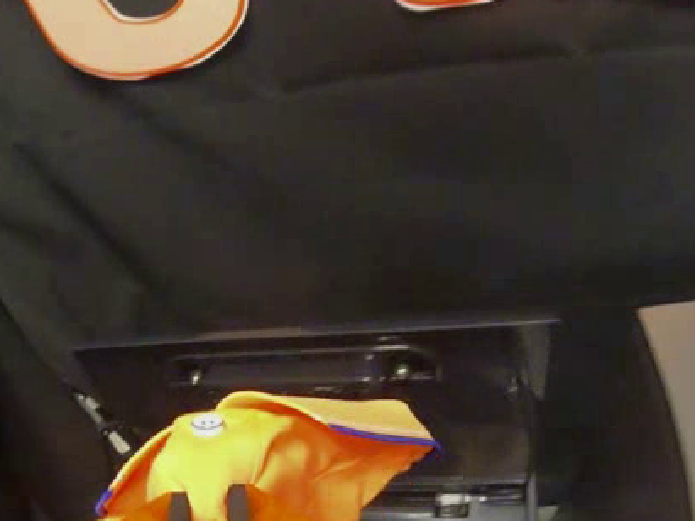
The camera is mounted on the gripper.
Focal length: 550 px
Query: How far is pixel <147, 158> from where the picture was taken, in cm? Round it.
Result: 66 cm.
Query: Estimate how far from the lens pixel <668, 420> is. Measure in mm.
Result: 271 mm or so.
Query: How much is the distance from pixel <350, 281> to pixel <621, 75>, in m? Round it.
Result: About 0.46 m, straight-line.
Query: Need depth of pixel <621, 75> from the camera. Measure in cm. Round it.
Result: 52 cm, roughly.
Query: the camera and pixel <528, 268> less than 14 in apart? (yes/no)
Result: no
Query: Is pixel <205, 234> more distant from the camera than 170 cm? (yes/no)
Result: no
